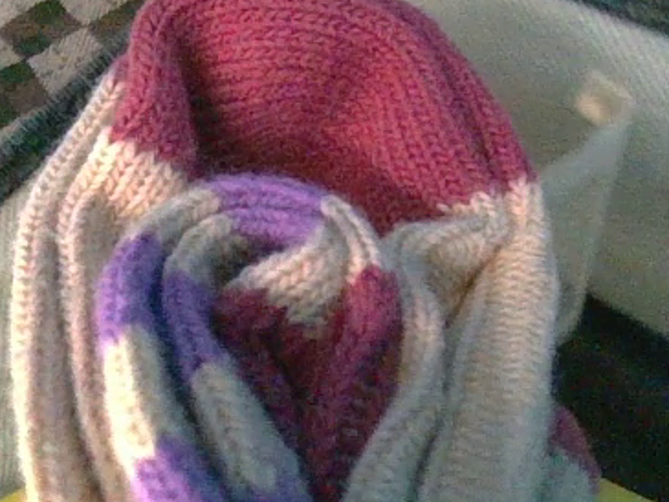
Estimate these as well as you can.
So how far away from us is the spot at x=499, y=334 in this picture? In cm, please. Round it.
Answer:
7 cm
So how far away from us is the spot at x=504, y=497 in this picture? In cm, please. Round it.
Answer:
6 cm
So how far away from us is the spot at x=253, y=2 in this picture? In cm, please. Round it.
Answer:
8 cm
